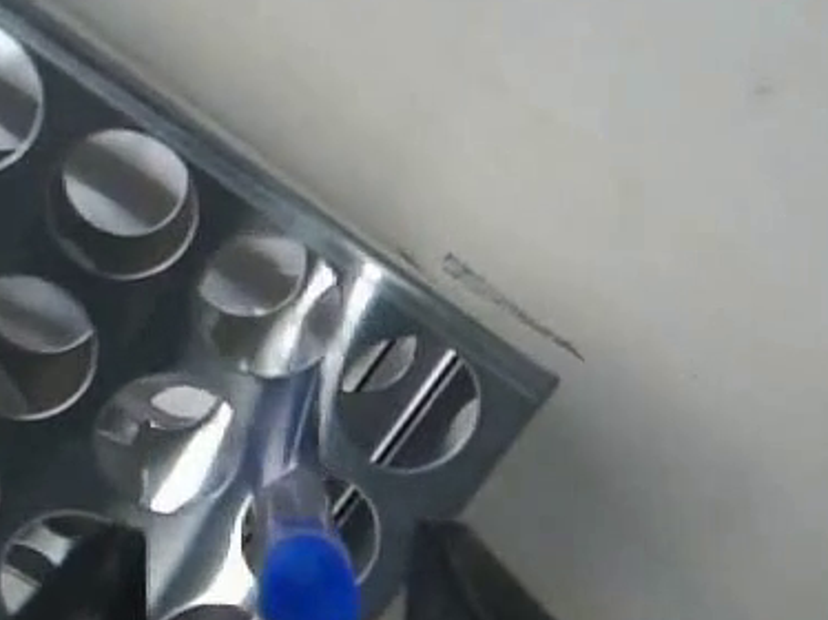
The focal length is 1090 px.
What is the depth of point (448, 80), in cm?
24.5
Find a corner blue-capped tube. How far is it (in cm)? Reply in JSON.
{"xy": [313, 610], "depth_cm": 13.5}
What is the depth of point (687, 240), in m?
0.258
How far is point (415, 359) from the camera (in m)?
0.164
